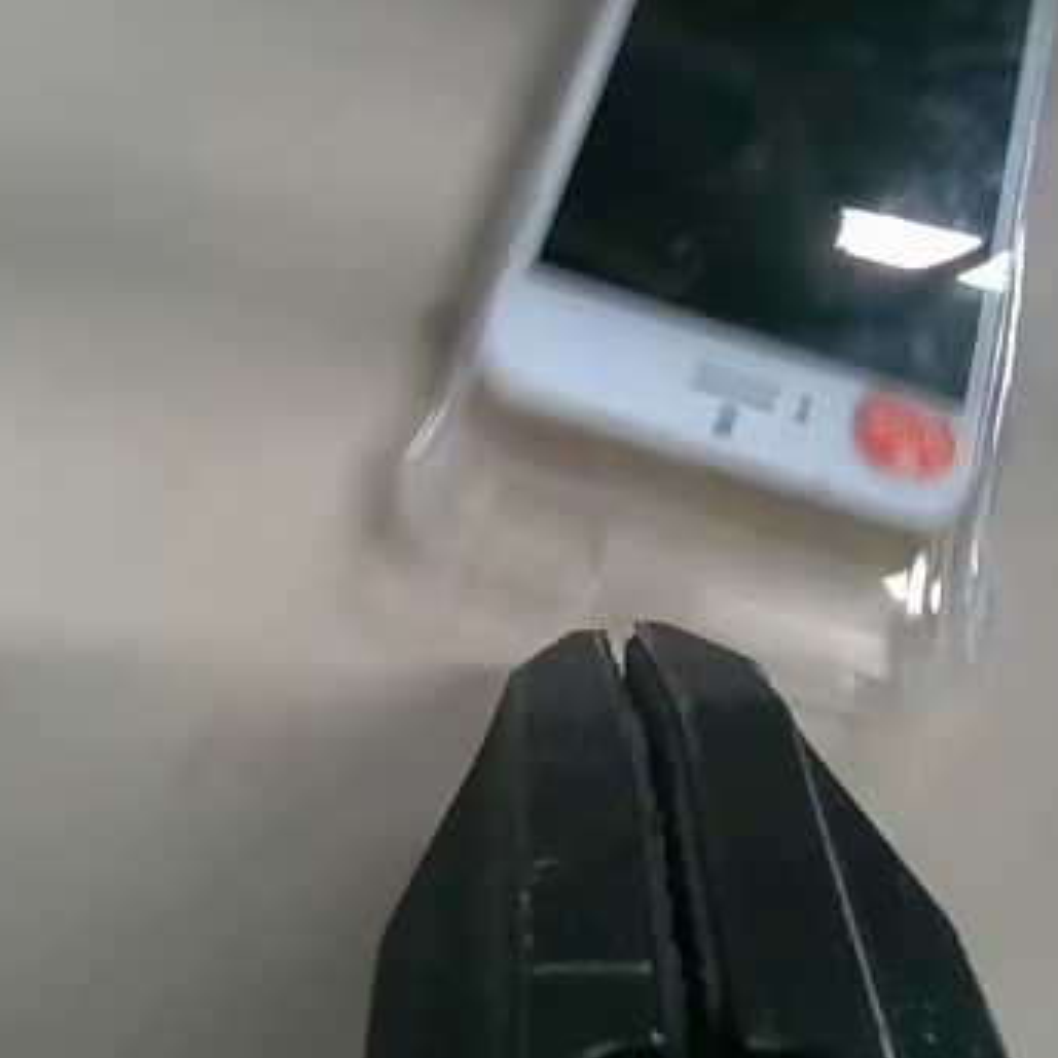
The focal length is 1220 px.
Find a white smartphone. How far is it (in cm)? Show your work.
Position in the image: (751, 282)
Edges: (569, 88), (1018, 210)
Size in the image = √((1018 - 569)² + (210 - 88)²) = 465 px
True size ≈ 5.5 cm
Distance from the camera = focal length × true size / size in the image = 1220 × 5.5 / 465 = 14.4 cm
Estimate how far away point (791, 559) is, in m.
0.123
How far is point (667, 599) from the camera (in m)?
0.120
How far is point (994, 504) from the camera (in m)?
0.128
